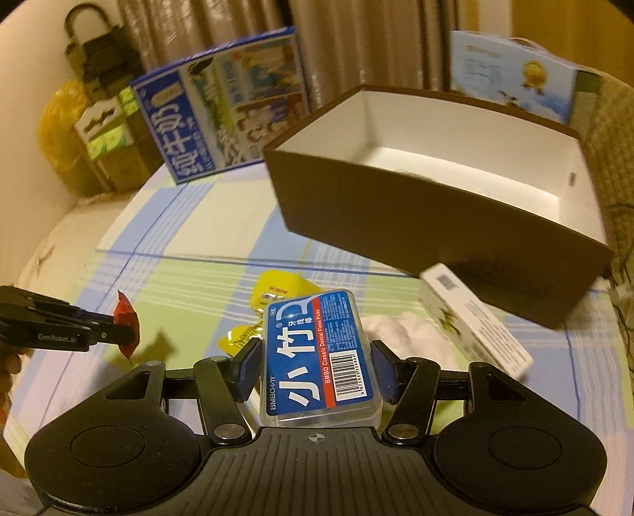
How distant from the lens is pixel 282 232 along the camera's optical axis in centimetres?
37.5

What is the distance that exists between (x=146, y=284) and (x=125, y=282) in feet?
0.155

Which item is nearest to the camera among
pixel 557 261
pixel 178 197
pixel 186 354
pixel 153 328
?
pixel 557 261

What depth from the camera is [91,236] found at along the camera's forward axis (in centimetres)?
103.0

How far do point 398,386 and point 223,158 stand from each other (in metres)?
0.499

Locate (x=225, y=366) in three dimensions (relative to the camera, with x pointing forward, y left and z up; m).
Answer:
(0.096, 0.032, -0.032)

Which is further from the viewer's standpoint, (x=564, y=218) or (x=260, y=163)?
(x=260, y=163)

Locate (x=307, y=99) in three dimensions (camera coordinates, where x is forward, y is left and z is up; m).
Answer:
(0.421, 0.016, 0.281)

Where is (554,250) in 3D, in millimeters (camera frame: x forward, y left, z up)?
(173, -181, 18)

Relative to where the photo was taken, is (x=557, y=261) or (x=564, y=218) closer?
(x=557, y=261)

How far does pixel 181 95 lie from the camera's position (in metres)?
0.376

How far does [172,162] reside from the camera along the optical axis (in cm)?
47.1

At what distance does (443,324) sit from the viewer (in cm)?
25.2

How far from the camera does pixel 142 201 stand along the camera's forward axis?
50.8 centimetres

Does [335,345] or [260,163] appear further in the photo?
[260,163]

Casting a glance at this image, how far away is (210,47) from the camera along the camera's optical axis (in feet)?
4.021

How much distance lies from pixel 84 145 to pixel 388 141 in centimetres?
144.6

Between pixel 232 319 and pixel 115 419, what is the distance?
25.6 centimetres

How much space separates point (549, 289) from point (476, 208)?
10.3cm

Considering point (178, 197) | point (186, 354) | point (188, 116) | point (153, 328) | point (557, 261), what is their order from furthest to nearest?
point (178, 197) > point (188, 116) > point (153, 328) > point (186, 354) > point (557, 261)

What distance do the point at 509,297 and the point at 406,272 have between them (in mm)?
112

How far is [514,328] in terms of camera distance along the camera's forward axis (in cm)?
23.9

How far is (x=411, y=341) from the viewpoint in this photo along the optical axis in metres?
0.220
